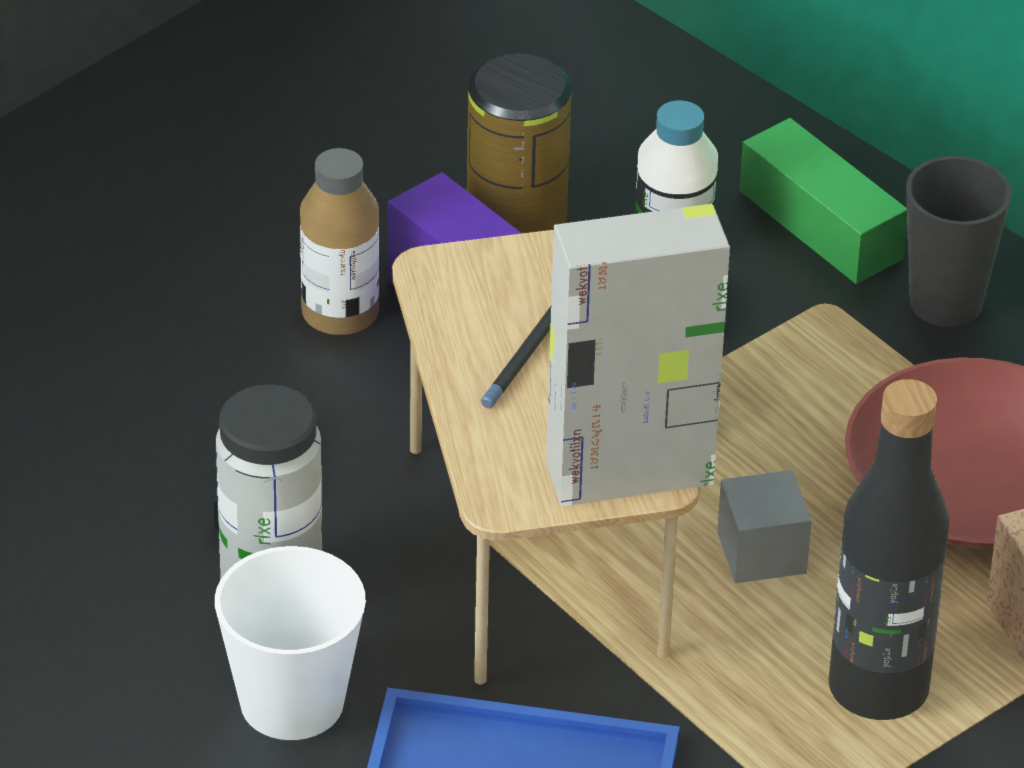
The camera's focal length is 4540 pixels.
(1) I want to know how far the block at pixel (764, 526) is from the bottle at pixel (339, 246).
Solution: 0.34 meters
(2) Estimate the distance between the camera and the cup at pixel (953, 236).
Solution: 2.86 meters
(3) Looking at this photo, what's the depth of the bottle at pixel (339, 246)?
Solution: 2.85 meters
